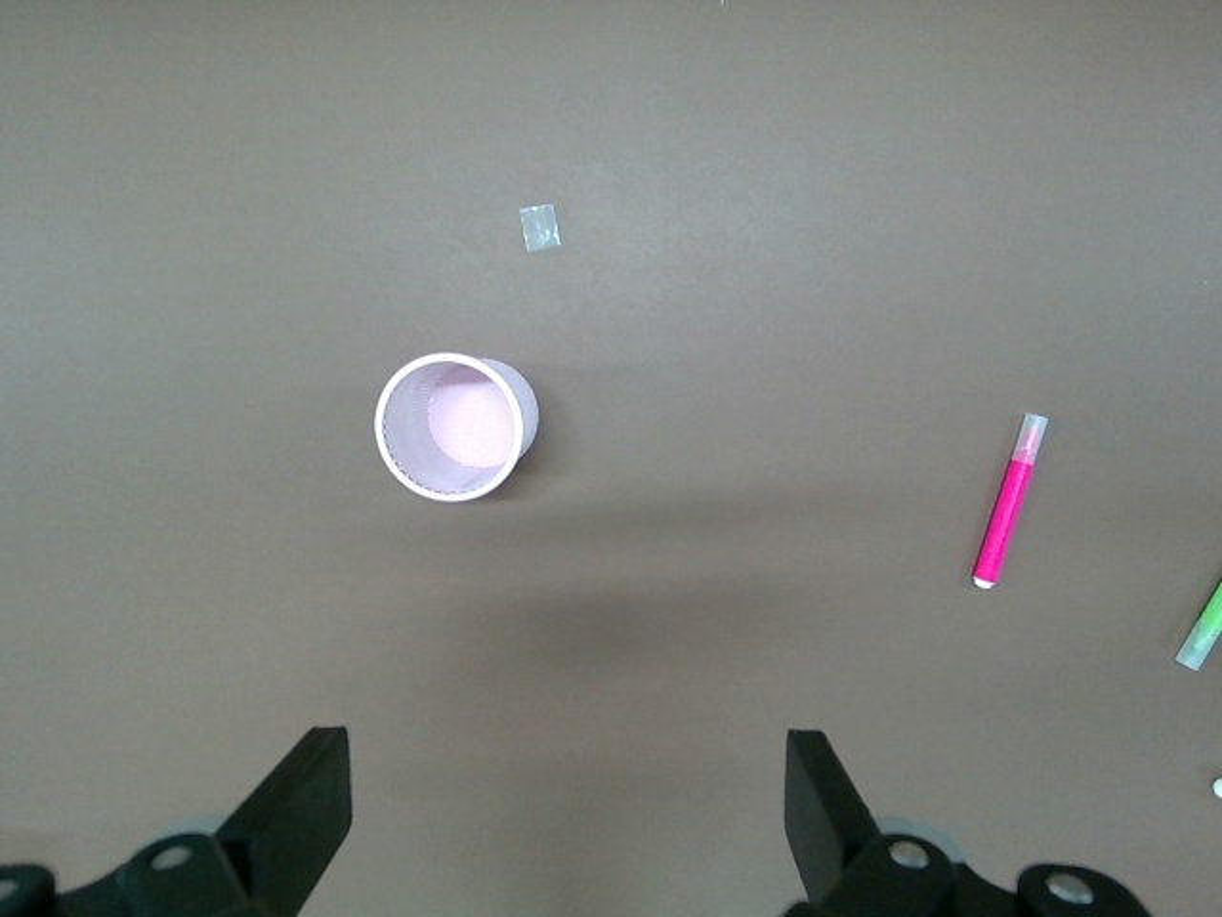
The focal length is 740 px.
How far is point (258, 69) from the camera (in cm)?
49.6
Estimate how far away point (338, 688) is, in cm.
58.3
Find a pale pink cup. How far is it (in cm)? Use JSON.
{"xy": [455, 426], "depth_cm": 53.2}
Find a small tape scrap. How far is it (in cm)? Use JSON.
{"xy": [541, 230], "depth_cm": 51.2}
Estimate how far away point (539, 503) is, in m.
0.550
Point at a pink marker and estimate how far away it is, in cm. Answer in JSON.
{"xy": [1009, 501], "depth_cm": 53.5}
